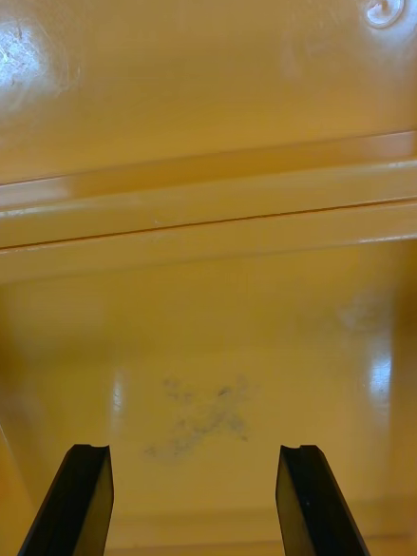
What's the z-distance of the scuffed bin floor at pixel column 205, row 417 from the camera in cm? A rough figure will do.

About 26 centimetres.

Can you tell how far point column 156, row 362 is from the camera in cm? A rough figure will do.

24 centimetres or so.

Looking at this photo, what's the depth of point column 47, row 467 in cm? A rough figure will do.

Point column 47, row 467 sits about 28 centimetres away.

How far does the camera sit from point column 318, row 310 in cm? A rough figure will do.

Point column 318, row 310 sits about 23 centimetres away.

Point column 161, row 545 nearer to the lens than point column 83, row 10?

no

